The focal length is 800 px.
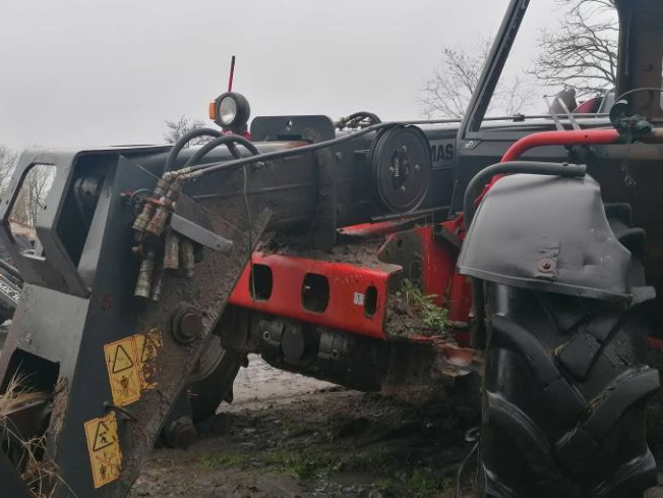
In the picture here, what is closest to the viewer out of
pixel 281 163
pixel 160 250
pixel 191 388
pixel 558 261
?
pixel 558 261

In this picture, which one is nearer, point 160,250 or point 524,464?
point 524,464

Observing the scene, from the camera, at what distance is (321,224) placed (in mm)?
3488

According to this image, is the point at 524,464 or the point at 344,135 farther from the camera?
the point at 344,135

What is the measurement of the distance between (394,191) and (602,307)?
5.33ft

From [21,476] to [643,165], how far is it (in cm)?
233

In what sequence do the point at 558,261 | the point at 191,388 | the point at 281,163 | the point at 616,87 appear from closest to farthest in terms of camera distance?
the point at 558,261 → the point at 281,163 → the point at 616,87 → the point at 191,388

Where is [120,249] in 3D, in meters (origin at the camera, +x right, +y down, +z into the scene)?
(-0.68, 0.00, 2.55)

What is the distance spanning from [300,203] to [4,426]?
1470 millimetres

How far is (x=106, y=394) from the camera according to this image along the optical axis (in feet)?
8.30

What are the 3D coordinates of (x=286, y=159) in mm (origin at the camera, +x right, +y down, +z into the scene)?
(-182, -359, 3223)

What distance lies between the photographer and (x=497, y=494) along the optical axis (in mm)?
2222

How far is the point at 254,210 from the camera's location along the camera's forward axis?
3.02 m

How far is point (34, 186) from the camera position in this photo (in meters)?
5.55

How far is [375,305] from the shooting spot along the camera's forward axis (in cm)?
335

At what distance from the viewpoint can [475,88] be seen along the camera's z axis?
389 centimetres

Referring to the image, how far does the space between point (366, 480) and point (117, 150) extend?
2057 mm

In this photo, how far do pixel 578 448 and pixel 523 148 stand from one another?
1248mm

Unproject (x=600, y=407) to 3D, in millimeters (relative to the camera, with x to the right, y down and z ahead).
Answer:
(702, 415, 2105)

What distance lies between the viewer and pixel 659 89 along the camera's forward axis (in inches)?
134

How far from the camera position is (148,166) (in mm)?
2664

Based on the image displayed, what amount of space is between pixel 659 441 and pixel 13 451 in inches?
120

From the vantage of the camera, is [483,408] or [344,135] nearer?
[483,408]
